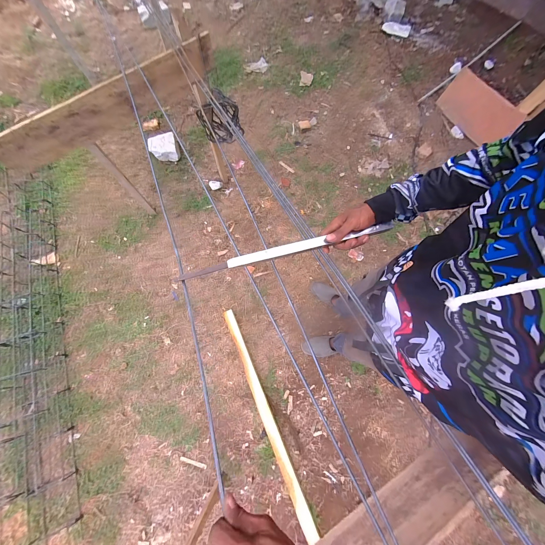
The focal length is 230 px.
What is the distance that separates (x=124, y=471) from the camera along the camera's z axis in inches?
44.24

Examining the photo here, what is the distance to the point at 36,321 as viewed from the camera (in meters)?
1.311

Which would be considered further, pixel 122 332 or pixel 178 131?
pixel 178 131

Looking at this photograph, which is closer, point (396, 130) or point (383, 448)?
point (383, 448)

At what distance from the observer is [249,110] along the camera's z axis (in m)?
1.866

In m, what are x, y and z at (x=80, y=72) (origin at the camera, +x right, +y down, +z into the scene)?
(-1.587, -1.653, 1.893)

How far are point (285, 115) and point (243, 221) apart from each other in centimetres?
101.2

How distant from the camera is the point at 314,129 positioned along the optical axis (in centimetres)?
181.0

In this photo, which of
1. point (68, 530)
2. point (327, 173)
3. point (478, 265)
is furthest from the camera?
point (327, 173)

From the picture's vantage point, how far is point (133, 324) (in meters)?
1.356

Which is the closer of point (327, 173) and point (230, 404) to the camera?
point (230, 404)

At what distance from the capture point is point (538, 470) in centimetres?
19.6

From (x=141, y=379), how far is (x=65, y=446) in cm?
44.6

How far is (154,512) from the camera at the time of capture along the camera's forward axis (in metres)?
1.087

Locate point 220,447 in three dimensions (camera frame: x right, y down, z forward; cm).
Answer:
(-26.0, 87.2, 114.0)

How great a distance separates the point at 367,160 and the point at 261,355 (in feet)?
5.134

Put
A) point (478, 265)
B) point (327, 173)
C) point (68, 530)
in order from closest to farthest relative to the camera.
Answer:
1. point (478, 265)
2. point (68, 530)
3. point (327, 173)

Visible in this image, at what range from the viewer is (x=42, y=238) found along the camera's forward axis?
1.470 m

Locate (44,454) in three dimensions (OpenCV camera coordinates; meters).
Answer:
(-1.128, 0.898, 1.132)

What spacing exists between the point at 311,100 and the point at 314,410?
2.281 m

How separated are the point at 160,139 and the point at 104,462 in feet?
6.509

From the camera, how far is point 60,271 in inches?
56.25

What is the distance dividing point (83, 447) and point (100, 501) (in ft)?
0.839
